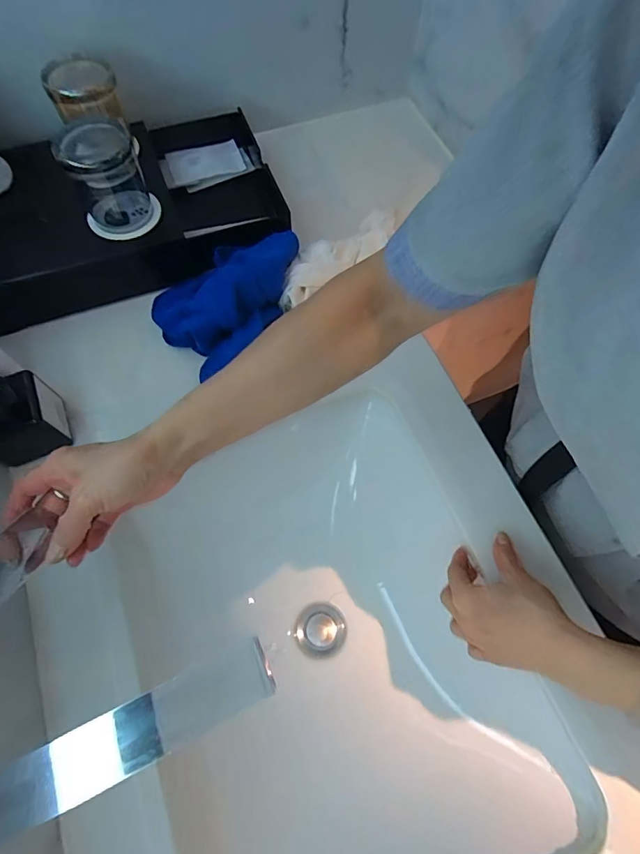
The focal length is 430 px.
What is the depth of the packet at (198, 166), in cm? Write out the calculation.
Edges: (162, 174), (243, 156)
True size ~ 12.1 cm
Size in pixels = sqrt((243 - 162)**2 + (174 - 156)**2) = 83 px
Distance = focal length * true size / size in pixels = 430 * 12.1 / 83 = 62.7 cm
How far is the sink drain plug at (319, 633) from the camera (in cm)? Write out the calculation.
Edges: (319, 602), (319, 657)
True size ~ 6.9 cm
Size in pixels = 657 - 602 = 55 px
Distance = focal length * true size / size in pixels = 430 * 6.9 / 55 = 53.9 cm
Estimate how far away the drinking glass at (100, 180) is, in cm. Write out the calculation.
Edges: (77, 120), (137, 238)
True size ~ 14.6 cm
Size in pixels = sqrt((137 - 77)**2 + (238 - 120)**2) = 132 px
Distance = focal length * true size / size in pixels = 430 * 14.6 / 132 = 47.6 cm
